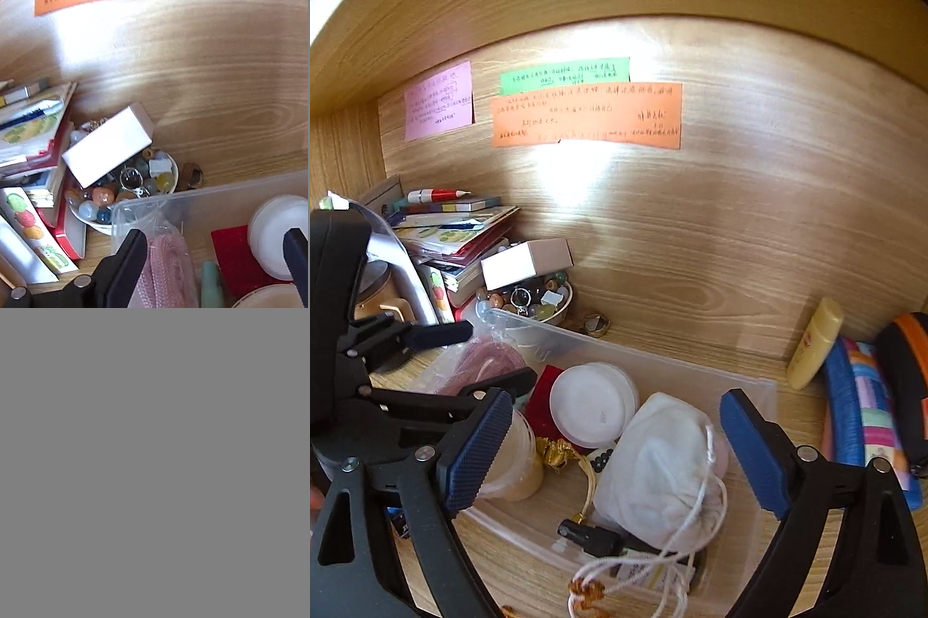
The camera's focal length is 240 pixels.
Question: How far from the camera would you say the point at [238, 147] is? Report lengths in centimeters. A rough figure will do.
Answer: Estimated at 29 cm.

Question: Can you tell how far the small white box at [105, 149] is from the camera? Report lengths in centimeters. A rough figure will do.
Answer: It's 19 cm away.

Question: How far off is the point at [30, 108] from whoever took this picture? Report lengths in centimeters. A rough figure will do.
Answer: Depth: 17 cm.

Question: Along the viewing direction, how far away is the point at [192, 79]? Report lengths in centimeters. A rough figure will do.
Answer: It's 24 cm away.

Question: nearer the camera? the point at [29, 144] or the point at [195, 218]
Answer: The point at [29, 144] is closer to the camera.

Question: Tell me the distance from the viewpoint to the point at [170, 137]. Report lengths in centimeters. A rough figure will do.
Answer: 27 cm from the camera.

